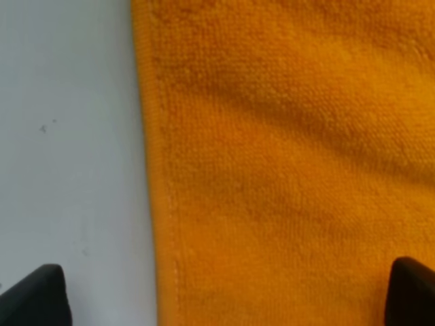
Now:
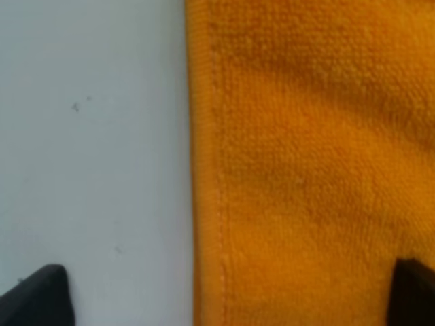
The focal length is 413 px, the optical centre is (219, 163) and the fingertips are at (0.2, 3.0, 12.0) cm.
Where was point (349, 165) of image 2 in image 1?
[277, 170]
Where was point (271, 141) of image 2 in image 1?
[211, 153]
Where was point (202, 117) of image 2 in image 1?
[152, 135]
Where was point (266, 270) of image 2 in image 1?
[214, 263]
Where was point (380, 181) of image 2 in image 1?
[304, 183]
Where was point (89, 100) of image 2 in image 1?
[54, 122]
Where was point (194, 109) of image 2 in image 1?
[145, 128]
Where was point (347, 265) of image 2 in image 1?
[284, 257]
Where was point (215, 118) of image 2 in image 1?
[163, 135]
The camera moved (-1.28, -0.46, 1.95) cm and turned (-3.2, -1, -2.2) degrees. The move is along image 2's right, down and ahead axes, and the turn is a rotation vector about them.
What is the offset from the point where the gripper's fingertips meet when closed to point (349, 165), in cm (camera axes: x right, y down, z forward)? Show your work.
In image 1: (277, 170)
Lens distortion: small
Corrected for the turn = (277, 170) rotated by (3.2, 1, 2.2) degrees = (285, 149)
Parallax in x = 285 - 349 = -64 px
Pixels from centre = 285 - 219 = 66 px
Depth = (focal length * move right - pixels from centre * move ahead) / parallax = (413 * (-1.28) - 66 * 1.95) / (-64) = (-528.64 - 128.7) / (-64) = -657.34 / (-64) = 10.3 cm
Right of the camera = (x - centre x) * depth / focal length = (349 - 219) * 10.3 / 413 = 3.2 cm
Down from the camera = (y - centre y) * depth / focal length = (165 - 163) * 10.3 / 413 = 0.0 cm
From the fingertips = (right, down, depth) - fingertips = (3.2, 0.0, 10.3) - (0.2, 3.0, 12.0) = (3.0, -3.0, -1.7) cm
Would the fingertips close on that exact spot? no
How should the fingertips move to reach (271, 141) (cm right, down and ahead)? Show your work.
In image 1: (211, 153)
Lens distortion: small
Corrected for the turn = (211, 153) rotated by (3.2, 1, 2.2) degrees = (219, 130)
Parallax in x = 219 - 271 = -52 px
Pixels from centre = 219 - 219 = 0 px
Depth = (focal length * move right - pixels from centre * move ahead) / parallax = (413 * (-1.28) - 0 * 1.95) / (-52) = (-528.64 - 0) / (-52) = -528.64 / (-52) = 10.2 cm
Right of the camera = (x - centre x) * depth / focal length = (271 - 219) * 10.2 / 413 = 1.3 cm
Down from the camera = (y - centre y) * depth / focal length = (141 - 163) * 10.2 / 413 = -0.5 cm
From the fingertips = (right, down, depth) - fingertips = (1.3, -0.5, 10.2) - (0.2, 3.0, 12.0) = (1.1, -3.5, -1.8) cm
Would the fingertips close on that exact spot? no
